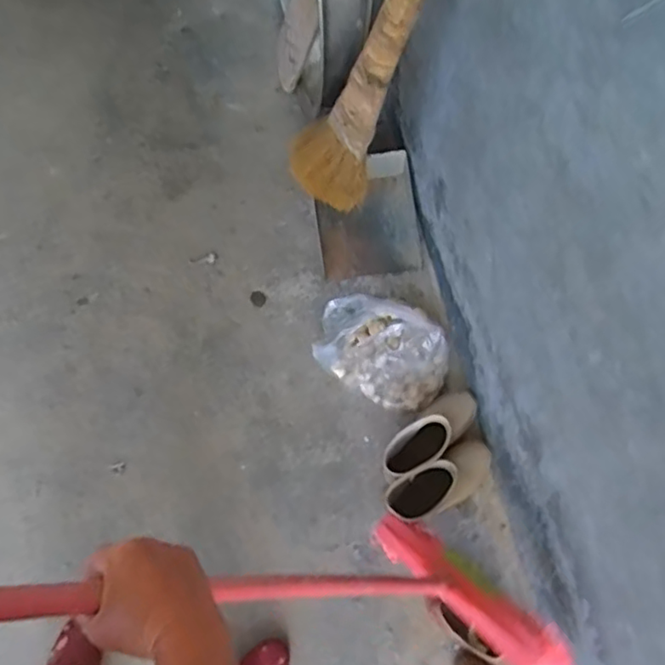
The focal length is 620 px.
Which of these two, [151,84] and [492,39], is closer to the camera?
[492,39]

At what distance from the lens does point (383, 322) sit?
123.2 cm

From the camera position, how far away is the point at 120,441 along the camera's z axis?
1.185 meters

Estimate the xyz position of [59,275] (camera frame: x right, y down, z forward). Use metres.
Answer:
(-0.579, -0.120, 1.321)

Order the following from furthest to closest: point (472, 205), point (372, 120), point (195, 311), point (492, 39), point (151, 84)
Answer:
point (151, 84) > point (195, 311) > point (372, 120) > point (472, 205) > point (492, 39)

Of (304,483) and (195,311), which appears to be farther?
(195,311)

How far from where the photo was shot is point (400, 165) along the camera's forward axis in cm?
139.6

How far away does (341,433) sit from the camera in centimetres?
119.7

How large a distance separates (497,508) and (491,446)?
122mm

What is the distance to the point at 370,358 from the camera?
118.4 centimetres

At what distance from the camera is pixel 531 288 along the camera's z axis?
0.863 m

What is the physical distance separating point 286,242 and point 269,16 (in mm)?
666

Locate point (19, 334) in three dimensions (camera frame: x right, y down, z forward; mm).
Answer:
(-627, 4, 1251)

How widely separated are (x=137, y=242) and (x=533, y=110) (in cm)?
89.6

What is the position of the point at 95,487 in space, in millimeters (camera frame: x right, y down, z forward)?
(-439, 288, 1157)

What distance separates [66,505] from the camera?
1.145 m

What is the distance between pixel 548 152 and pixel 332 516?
709 mm

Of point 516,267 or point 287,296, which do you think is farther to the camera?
point 287,296

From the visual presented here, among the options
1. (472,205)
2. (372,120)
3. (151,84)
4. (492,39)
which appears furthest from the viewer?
(151,84)

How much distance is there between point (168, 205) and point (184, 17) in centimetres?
61.6

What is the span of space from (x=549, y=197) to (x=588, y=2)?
0.224 m

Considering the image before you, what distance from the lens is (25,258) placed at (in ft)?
4.373

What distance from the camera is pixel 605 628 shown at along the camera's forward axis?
0.826m
